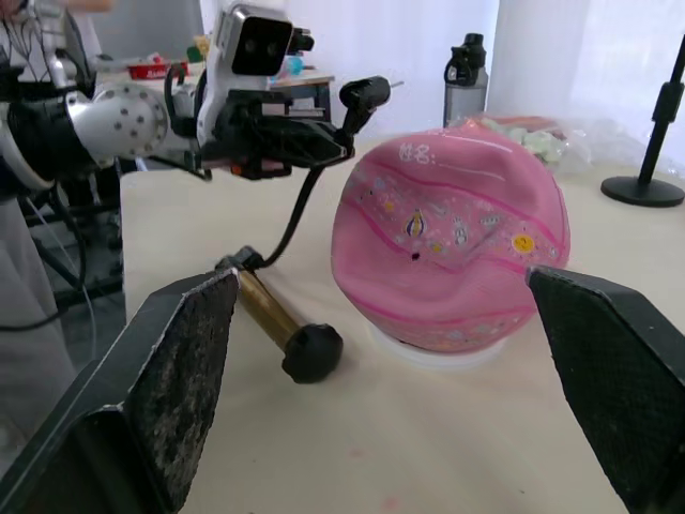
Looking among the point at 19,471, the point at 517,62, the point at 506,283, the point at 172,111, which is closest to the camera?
the point at 19,471

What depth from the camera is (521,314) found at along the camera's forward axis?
25.9 centimetres

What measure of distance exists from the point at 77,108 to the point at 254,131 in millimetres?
155

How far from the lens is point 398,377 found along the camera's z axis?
298 millimetres

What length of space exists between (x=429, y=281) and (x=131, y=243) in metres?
0.387

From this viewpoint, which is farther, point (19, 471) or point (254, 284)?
point (254, 284)

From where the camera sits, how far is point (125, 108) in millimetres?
322

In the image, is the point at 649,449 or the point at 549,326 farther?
the point at 549,326

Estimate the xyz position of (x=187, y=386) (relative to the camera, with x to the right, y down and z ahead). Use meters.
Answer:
(-0.027, 0.023, 0.071)

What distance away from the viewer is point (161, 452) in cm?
6.2

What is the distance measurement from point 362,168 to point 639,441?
298 millimetres

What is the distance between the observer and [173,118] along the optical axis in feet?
1.078

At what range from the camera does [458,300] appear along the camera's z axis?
0.249 metres

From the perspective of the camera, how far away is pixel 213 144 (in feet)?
0.901

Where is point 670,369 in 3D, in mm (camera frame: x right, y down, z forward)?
(48, 17, 60)

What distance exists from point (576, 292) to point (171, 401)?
0.250 feet

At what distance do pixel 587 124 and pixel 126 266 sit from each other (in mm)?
661

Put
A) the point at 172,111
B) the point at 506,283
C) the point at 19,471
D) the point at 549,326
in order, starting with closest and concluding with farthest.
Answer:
the point at 19,471
the point at 549,326
the point at 506,283
the point at 172,111

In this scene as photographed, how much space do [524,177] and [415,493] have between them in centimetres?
20.0

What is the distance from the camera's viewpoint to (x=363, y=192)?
33.9cm

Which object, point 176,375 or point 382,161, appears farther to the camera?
point 382,161

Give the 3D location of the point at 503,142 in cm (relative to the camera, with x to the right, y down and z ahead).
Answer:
(10.7, -7.4, 28.1)

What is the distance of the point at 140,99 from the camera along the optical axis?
0.326 m
